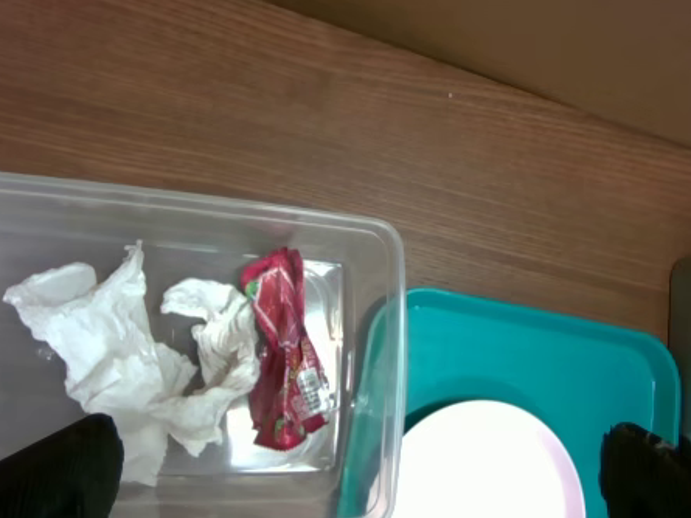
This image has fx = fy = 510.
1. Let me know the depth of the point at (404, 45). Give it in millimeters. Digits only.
456
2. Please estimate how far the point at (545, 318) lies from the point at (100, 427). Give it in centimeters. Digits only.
41.1
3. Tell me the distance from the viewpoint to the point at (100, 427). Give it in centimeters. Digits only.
9.0
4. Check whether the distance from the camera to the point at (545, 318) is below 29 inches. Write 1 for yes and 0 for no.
1
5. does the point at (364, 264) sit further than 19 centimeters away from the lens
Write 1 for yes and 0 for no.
1
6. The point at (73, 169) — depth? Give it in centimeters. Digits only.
37.6
